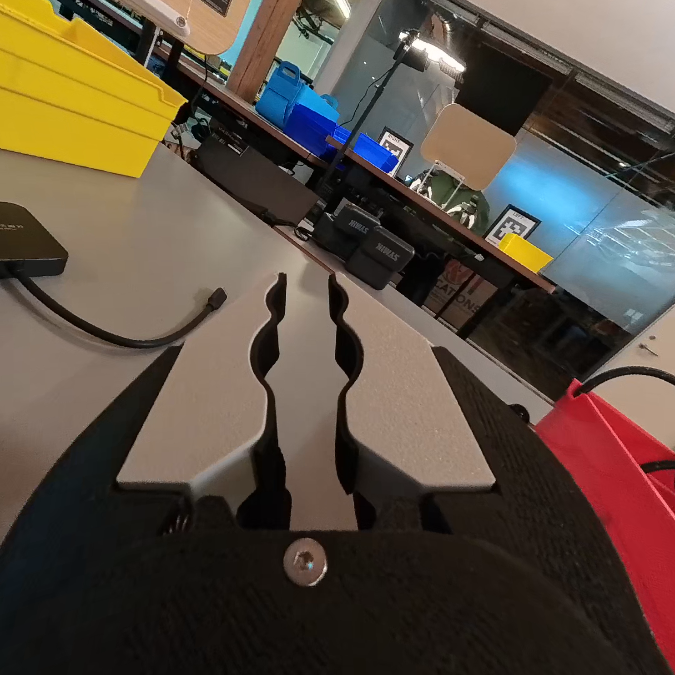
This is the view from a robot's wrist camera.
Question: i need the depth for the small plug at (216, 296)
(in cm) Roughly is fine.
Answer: around 28cm

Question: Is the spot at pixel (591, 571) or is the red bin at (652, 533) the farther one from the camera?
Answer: the red bin at (652, 533)

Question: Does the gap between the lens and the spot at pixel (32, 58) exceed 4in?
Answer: yes

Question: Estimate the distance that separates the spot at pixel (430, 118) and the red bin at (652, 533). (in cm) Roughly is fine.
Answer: around 415cm

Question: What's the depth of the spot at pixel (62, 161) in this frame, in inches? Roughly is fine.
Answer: around 12in

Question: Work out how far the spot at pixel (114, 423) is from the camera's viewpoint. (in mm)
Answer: around 73mm

